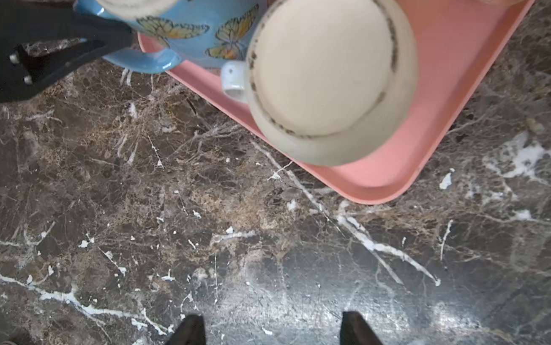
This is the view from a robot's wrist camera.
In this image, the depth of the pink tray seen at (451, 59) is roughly 19 cm.
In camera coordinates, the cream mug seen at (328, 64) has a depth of 12 cm.
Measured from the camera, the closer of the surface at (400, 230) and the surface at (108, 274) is the surface at (400, 230).
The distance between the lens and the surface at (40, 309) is 33 cm.
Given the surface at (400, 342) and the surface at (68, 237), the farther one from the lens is the surface at (68, 237).
